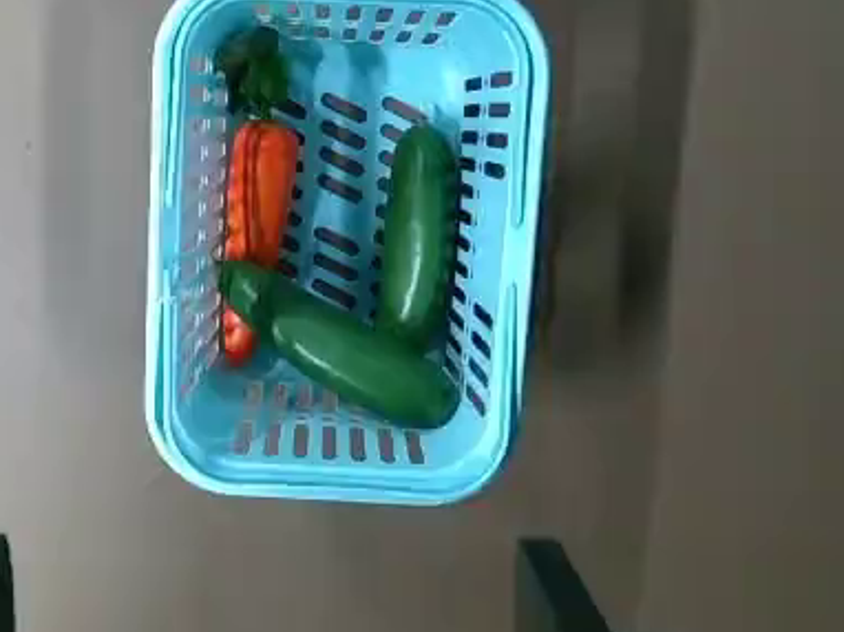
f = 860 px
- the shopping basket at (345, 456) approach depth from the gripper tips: 31.6 centimeters.
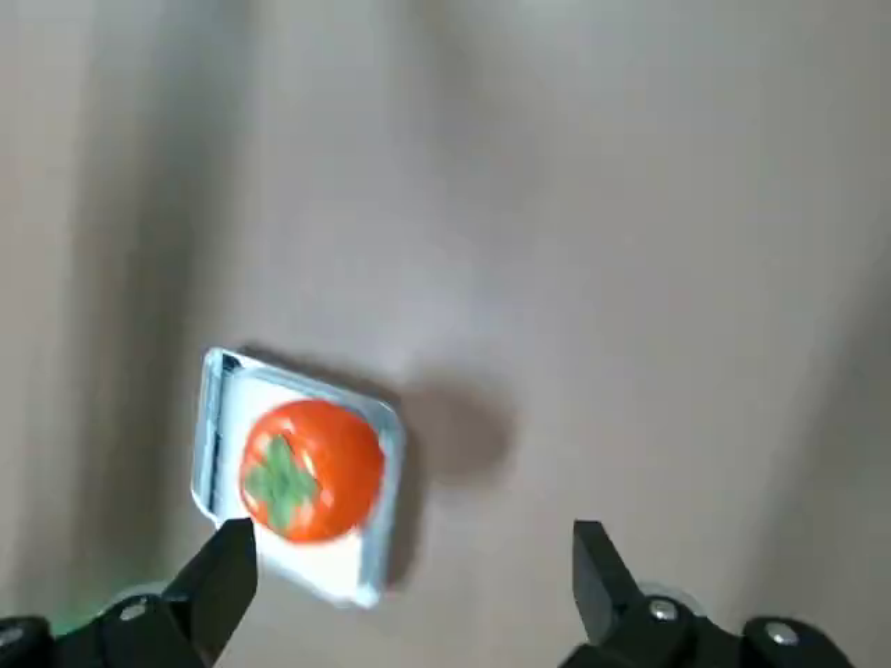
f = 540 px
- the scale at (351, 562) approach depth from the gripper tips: 24.9 centimeters.
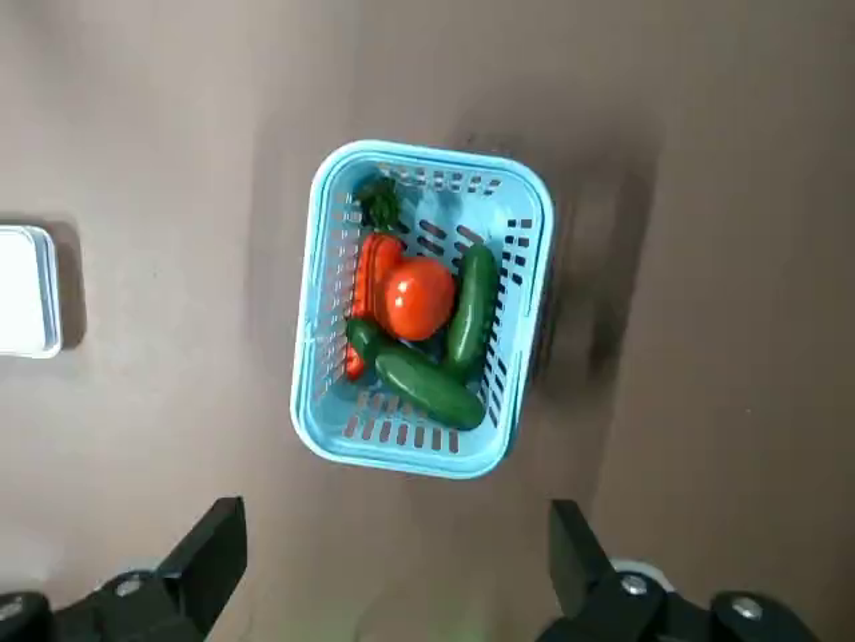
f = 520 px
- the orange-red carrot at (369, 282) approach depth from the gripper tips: 39.5 centimeters.
